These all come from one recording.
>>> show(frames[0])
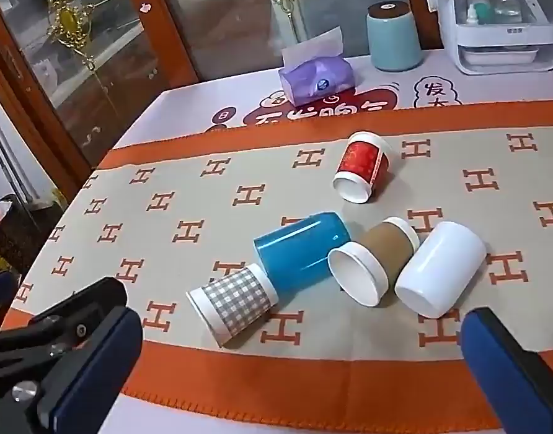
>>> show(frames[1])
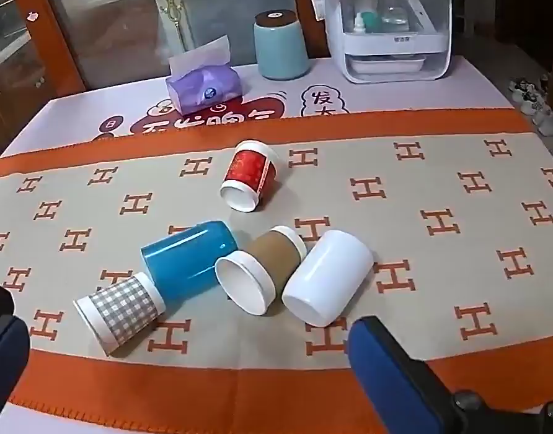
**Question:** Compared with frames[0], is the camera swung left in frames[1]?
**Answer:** no

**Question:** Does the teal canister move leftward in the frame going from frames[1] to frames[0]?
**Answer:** no

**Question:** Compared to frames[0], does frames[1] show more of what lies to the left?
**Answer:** no

